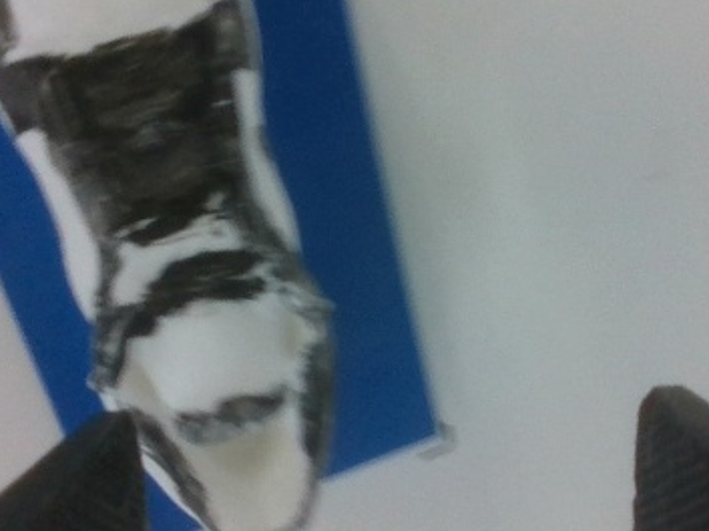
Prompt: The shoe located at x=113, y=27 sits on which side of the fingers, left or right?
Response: left

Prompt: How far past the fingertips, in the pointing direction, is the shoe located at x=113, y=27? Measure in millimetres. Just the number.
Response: 58

